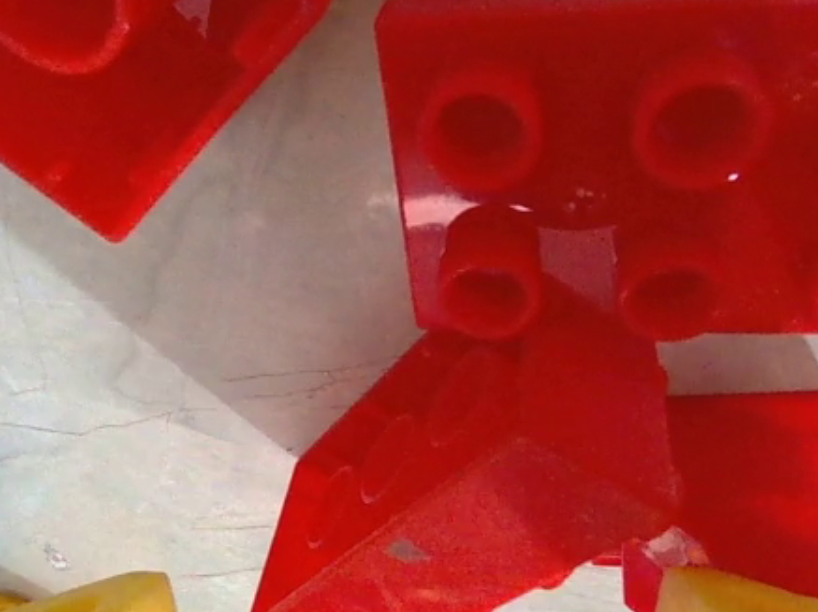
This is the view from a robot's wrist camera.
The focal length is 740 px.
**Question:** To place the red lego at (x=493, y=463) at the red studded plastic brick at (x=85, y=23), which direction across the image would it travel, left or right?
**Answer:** left

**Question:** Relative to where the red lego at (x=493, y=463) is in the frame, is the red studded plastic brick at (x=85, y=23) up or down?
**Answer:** up

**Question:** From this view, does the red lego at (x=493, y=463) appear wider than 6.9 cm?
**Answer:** No.

